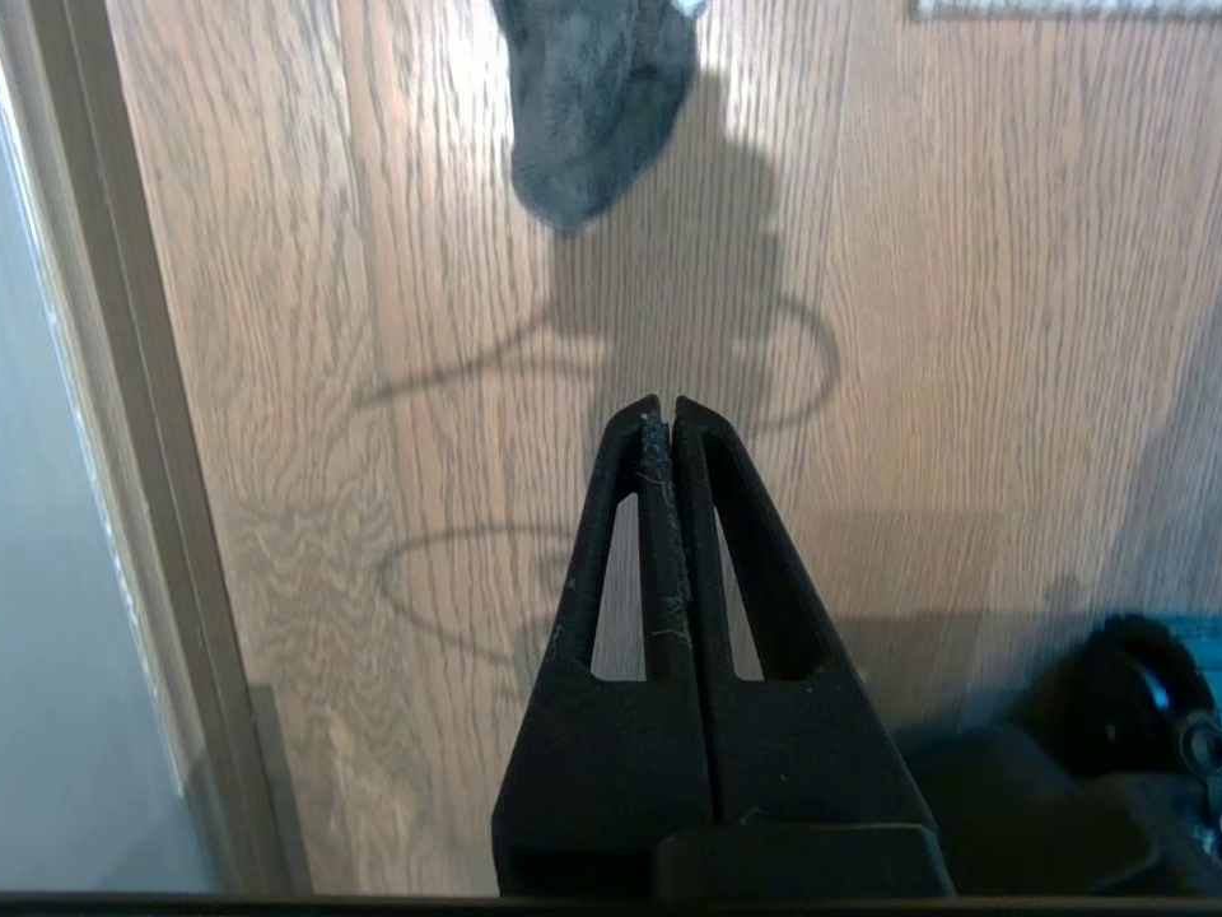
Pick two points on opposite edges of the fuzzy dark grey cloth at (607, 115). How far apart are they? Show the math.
Actual size ≈ 8.2 cm
Opposite edges: (513, 115), (675, 115)
Apparent size = 675 − 513 = 162 px
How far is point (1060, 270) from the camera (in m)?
0.457
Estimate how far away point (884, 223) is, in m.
0.449
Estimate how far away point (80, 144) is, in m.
0.396
